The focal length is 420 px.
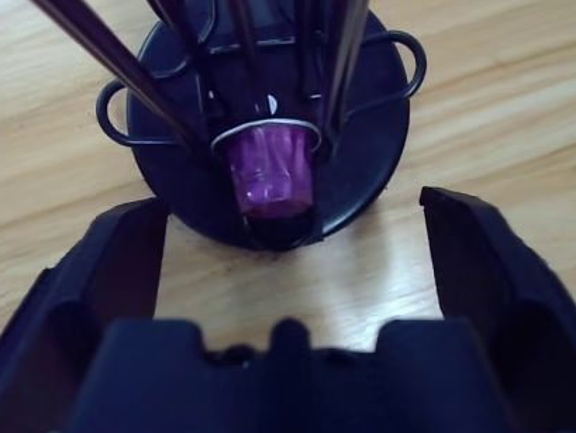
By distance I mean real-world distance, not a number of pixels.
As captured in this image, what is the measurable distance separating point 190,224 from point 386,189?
79mm

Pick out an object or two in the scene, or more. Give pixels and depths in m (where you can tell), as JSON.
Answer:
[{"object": "purple capsule", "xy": [271, 171], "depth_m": 0.129}, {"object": "black wire rack", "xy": [262, 116]}]

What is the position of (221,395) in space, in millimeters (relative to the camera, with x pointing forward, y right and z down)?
(50, -8, 21)

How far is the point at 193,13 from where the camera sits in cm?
16.7

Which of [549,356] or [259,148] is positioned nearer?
[549,356]

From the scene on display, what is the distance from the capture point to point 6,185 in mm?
172

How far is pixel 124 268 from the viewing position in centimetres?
9.4

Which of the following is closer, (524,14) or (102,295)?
(102,295)

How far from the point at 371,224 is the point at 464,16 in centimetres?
9.4

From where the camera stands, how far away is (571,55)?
170mm

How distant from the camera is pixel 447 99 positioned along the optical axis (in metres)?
0.170

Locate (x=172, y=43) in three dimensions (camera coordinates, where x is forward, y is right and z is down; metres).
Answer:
(0.165, -0.045, -0.068)

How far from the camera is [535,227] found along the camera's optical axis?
0.544 ft

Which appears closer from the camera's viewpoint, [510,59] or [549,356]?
[549,356]

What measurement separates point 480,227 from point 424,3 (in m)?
0.123

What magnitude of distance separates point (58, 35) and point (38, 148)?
0.159ft

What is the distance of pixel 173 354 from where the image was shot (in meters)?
0.055

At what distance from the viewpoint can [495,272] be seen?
0.273 ft
